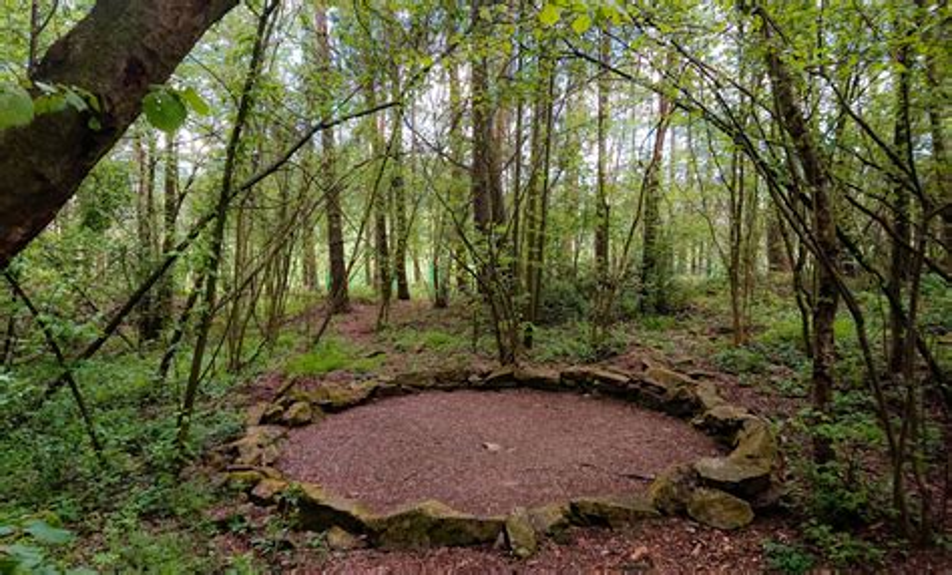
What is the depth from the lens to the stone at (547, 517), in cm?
278.9
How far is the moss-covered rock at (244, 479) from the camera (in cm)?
343.2
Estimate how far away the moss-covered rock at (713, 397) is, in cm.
453.1
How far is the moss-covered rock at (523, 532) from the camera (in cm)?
264.5
